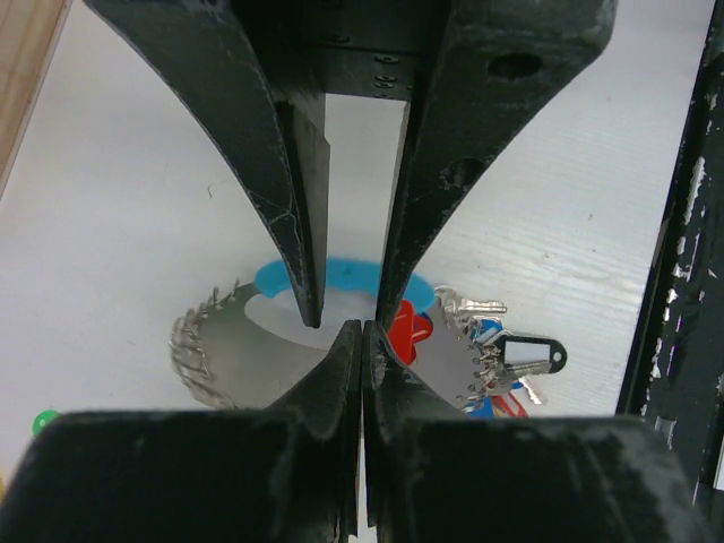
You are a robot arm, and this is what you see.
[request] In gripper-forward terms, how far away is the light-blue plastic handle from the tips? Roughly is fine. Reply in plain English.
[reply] 4 in ahead.
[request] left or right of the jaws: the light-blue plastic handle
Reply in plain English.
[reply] It's left for the light-blue plastic handle.
